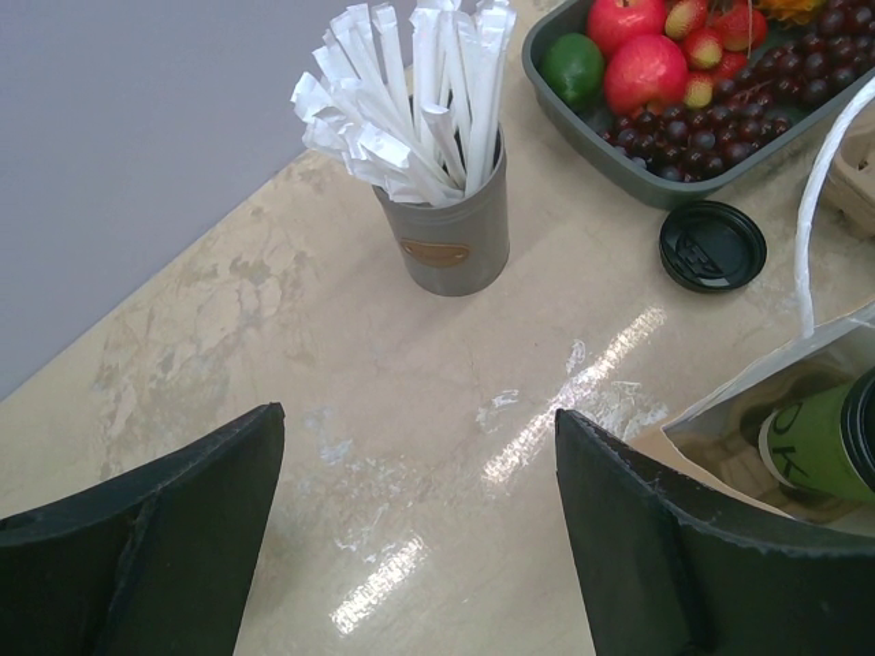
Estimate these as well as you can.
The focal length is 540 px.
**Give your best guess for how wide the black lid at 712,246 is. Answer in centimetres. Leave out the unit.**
9.1

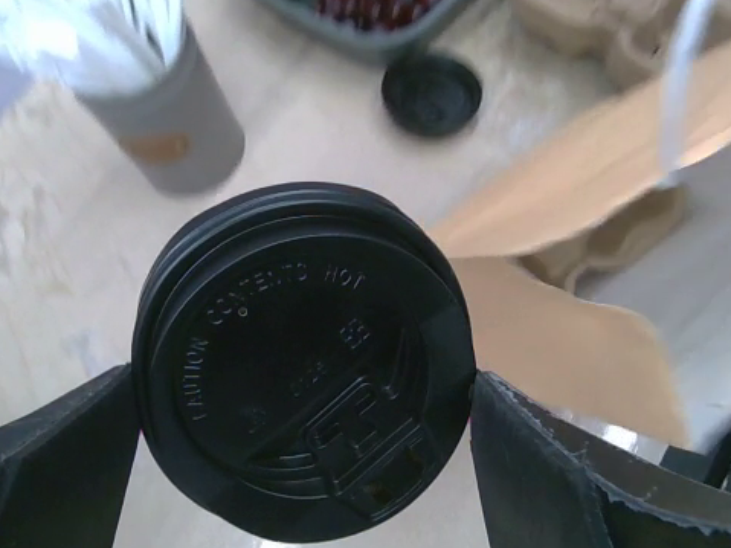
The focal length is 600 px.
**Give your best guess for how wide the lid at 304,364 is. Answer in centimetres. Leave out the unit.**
8.0

